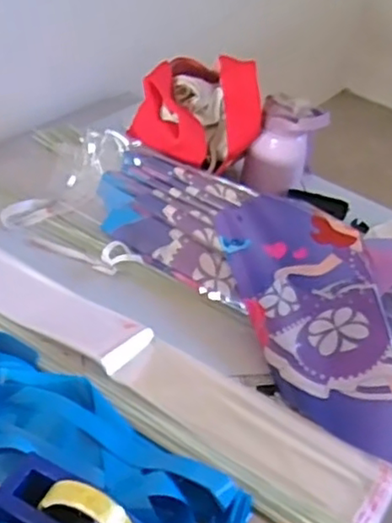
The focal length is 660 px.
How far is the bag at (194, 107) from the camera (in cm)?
108.4
